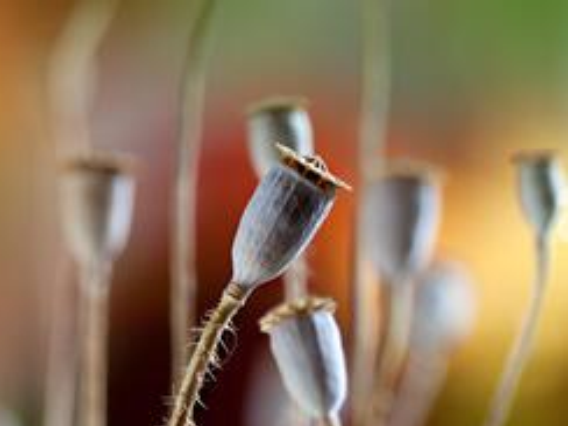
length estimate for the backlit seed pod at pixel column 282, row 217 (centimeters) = 1.6
